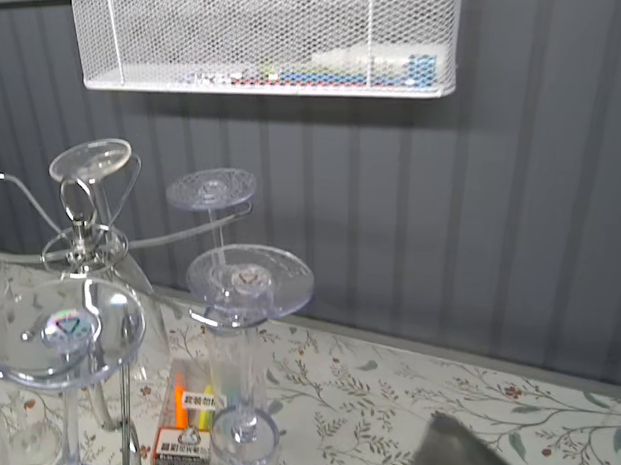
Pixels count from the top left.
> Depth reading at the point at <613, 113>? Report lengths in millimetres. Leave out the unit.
565
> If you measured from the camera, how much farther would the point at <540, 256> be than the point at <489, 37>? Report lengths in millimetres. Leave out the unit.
110
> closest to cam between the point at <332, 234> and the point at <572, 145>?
point at <572, 145>
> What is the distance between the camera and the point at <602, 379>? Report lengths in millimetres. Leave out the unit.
721
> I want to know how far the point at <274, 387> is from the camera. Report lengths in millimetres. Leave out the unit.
653
